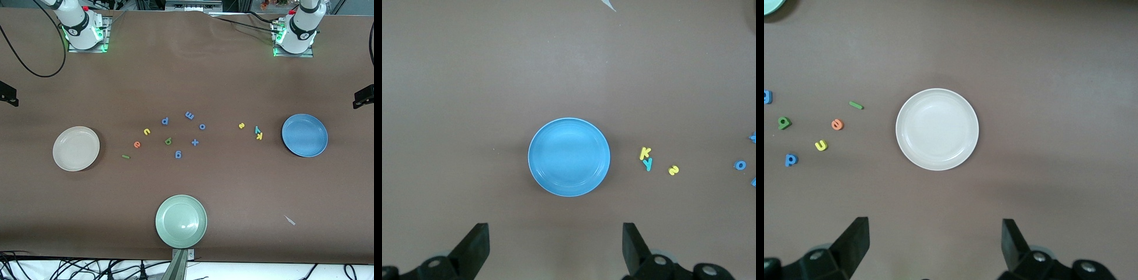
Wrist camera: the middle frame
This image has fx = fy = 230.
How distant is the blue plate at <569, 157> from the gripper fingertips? 0.404 m
